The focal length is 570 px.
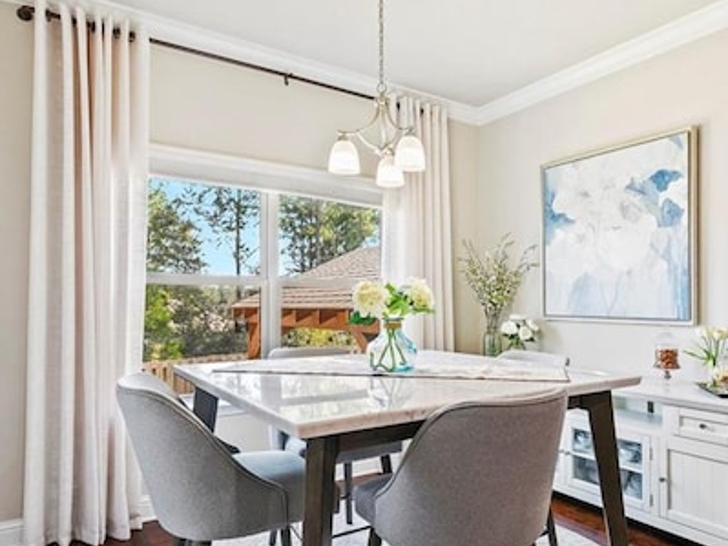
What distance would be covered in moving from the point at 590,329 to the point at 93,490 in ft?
9.49

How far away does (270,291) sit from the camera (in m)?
3.74

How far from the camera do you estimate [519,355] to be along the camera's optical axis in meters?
2.72

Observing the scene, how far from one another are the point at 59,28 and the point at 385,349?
7.48 feet

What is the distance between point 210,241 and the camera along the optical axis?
3600 mm

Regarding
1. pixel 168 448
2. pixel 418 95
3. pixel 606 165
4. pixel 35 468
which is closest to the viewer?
pixel 168 448

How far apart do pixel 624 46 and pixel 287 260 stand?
95.1 inches

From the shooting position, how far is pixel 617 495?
1900mm

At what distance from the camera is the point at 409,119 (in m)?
4.09

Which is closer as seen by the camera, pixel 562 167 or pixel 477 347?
pixel 562 167

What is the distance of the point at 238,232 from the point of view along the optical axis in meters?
3.68

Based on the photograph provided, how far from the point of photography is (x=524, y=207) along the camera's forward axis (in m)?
4.08

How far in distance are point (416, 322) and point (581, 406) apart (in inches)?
85.9

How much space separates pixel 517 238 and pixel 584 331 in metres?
0.91

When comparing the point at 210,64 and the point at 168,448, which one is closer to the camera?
the point at 168,448

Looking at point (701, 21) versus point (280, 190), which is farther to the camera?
point (280, 190)

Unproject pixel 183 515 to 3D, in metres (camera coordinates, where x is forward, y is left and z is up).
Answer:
(1.66, 0.51, -0.69)

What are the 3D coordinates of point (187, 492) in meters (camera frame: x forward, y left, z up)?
(1.63, 0.48, -0.61)

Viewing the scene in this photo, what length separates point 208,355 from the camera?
3.55 m

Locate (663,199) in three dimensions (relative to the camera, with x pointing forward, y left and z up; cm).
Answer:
(307, -168, 41)

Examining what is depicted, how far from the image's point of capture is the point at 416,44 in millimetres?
3428

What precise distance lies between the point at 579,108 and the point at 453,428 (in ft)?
9.76

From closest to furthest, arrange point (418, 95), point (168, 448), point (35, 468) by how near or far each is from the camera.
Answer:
point (168, 448) → point (35, 468) → point (418, 95)
